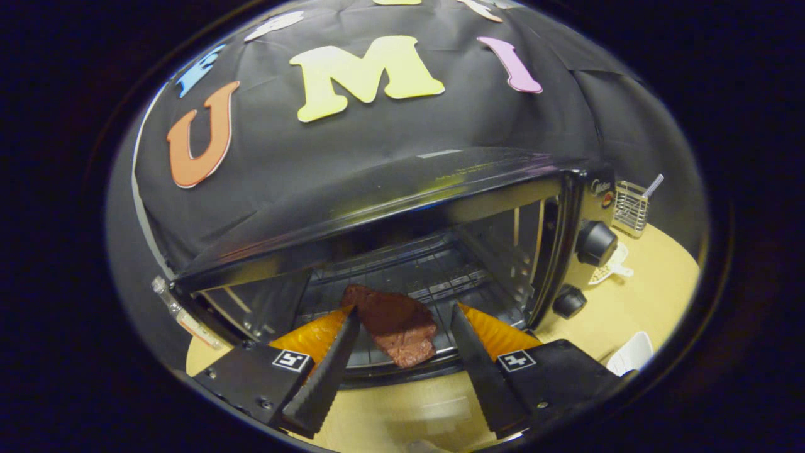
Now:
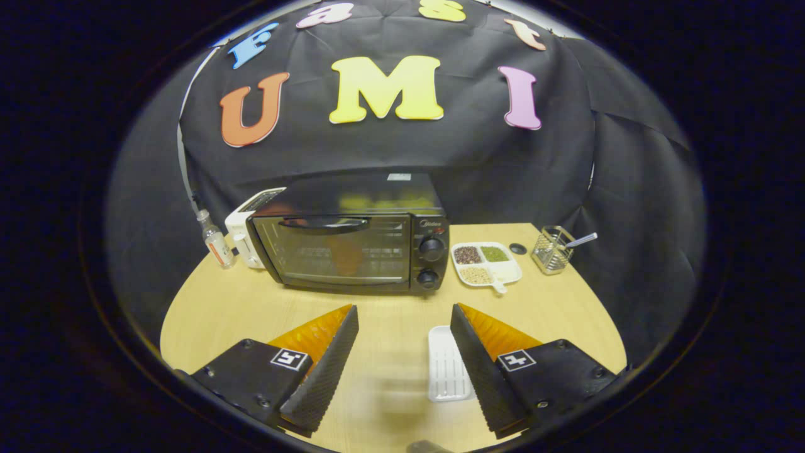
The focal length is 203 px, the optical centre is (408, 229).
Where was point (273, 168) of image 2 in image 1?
[239, 202]
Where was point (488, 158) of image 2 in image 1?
[510, 130]
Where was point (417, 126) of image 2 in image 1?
[417, 106]
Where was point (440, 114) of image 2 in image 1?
[441, 88]
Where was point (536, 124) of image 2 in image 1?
[537, 87]
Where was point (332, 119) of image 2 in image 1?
[302, 118]
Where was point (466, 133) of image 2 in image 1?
[477, 105]
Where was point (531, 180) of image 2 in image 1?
[555, 149]
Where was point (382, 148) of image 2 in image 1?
[381, 139]
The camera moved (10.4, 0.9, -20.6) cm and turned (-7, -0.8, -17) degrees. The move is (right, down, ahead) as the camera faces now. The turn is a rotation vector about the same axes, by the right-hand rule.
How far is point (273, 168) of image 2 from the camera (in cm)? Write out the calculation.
Match in image 1: (239, 202)
Lens distortion: too large to triangulate
Depth ≈ 54.6 cm
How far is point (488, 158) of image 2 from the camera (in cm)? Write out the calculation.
Match in image 1: (510, 130)
Lens distortion: too large to triangulate
Depth ≈ 60.9 cm
